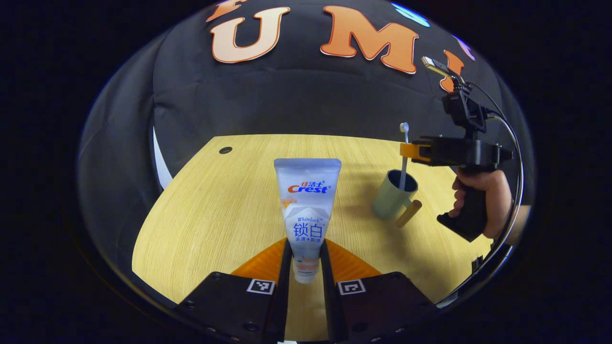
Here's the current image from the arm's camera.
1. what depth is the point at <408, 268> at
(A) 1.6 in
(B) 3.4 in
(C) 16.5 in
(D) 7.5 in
D
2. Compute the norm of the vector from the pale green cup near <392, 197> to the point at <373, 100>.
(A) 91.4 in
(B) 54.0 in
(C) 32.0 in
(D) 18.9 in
D
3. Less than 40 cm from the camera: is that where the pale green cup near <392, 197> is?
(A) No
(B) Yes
B
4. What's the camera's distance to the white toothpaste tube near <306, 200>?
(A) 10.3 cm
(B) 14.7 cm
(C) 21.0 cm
A
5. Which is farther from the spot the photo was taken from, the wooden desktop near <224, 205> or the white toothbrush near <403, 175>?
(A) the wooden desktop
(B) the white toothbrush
A
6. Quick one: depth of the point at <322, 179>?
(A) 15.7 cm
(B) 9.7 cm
B
